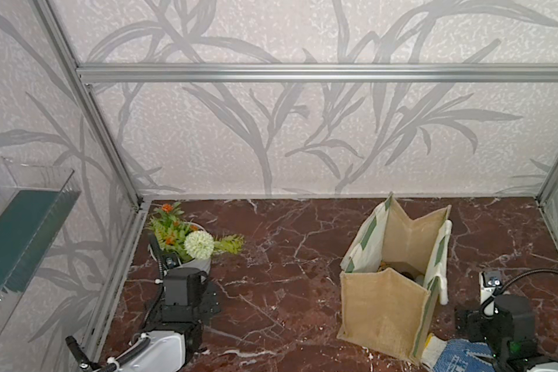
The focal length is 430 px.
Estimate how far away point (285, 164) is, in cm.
119.2
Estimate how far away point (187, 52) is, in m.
0.95
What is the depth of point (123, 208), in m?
1.23
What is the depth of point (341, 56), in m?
0.95
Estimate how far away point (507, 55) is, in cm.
95.7
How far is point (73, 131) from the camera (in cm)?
99.2
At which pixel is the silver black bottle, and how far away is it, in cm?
(85, 364), 74.5 cm
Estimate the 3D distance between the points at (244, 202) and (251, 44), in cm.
43.8
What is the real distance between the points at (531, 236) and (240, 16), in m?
0.90
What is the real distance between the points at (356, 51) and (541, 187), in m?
0.68
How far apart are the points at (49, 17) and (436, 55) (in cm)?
80.2
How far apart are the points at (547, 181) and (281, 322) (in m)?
0.85
